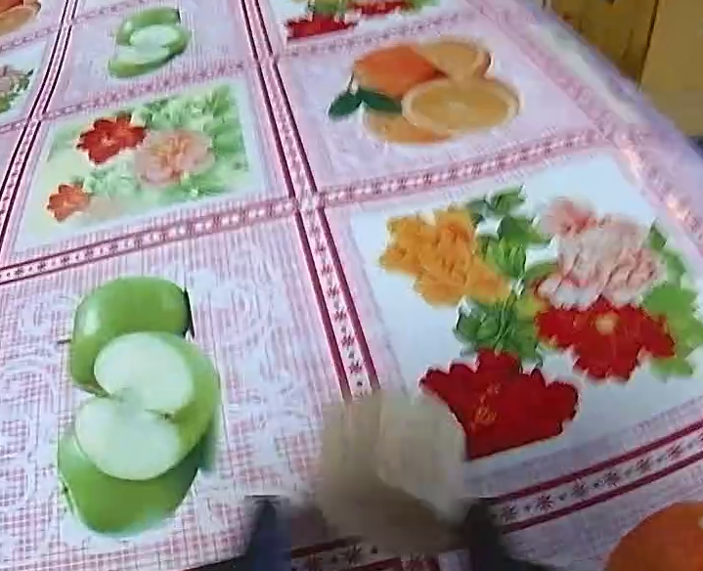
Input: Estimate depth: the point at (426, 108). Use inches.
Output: The camera is 9.7 in from the point at (426, 108).
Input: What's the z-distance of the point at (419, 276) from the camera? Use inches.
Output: It's roughly 7.2 in from the lens.
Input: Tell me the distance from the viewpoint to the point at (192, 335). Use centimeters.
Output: It's about 17.3 cm away.
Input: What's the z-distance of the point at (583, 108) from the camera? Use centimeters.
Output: Its depth is about 23.7 cm.
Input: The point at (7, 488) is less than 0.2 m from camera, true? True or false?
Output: True
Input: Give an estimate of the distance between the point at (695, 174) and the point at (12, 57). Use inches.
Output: Estimated: 15.7 in.
